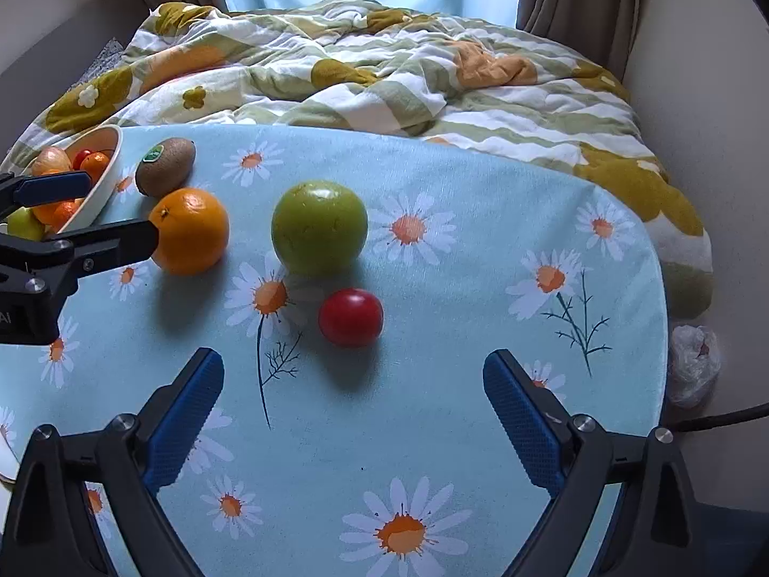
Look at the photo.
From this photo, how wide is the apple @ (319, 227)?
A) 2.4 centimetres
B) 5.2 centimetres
B)
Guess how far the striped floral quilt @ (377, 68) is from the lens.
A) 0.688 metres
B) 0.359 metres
A)
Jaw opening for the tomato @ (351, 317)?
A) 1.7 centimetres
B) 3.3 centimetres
B)
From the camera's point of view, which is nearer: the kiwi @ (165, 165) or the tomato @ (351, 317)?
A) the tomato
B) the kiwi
A)
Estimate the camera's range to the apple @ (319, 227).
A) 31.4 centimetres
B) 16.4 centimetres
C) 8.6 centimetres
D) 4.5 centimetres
B)
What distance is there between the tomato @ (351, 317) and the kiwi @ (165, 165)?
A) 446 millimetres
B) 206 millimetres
B)
